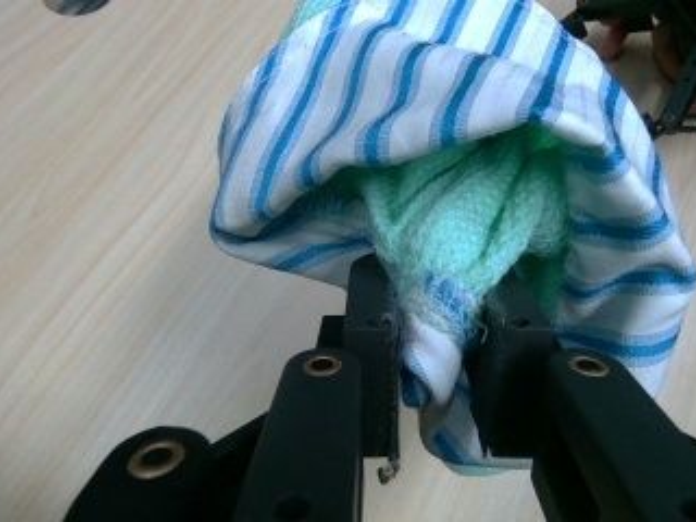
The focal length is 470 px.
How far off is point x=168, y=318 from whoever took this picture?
267 mm
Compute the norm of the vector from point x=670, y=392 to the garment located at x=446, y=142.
256 mm
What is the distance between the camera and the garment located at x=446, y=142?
80 mm
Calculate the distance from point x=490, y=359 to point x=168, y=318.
224 mm
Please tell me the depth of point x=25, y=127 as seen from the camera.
315 mm
